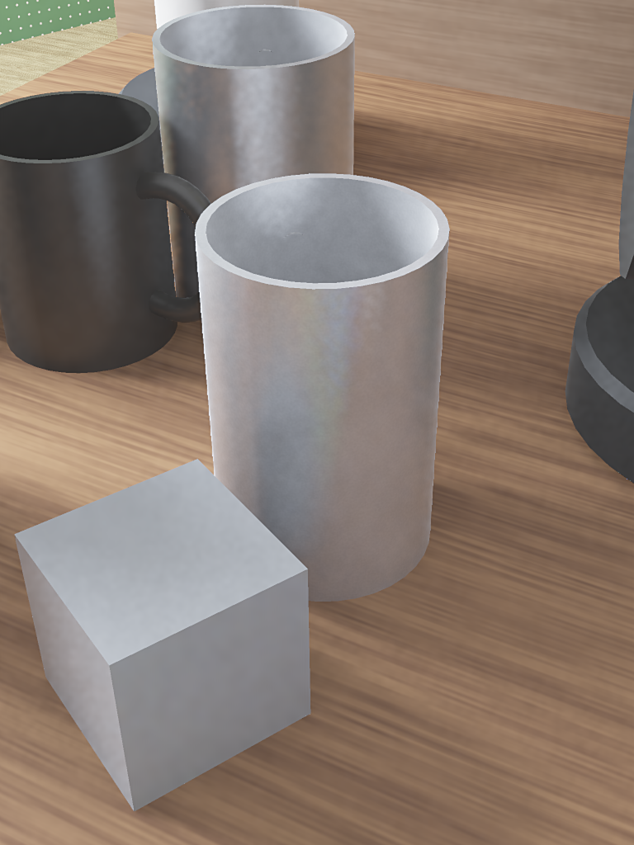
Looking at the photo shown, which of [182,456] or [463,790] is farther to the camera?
[182,456]

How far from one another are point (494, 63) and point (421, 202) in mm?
408

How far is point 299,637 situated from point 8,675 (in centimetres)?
9.4

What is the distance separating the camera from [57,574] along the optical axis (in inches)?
11.49

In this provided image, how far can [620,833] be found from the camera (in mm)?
293

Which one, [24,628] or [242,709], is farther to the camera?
[24,628]

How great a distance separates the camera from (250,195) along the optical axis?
1.132 feet

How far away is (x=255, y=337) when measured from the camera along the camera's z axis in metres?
0.310

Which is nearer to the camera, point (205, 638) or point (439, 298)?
point (205, 638)

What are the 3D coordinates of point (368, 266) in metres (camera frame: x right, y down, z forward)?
(0.016, -0.049, 0.364)

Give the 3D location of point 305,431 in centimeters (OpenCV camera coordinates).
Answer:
(-0.3, 0.2, 32.2)

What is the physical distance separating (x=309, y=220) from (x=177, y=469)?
0.091 m

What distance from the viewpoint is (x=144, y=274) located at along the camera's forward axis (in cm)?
45.6

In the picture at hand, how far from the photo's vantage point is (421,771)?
1.015ft

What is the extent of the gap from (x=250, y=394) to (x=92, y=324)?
6.03 inches

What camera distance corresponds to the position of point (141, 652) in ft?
0.891

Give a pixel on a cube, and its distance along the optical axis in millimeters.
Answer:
[169, 627], 277 millimeters

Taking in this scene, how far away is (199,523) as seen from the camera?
30.7 centimetres
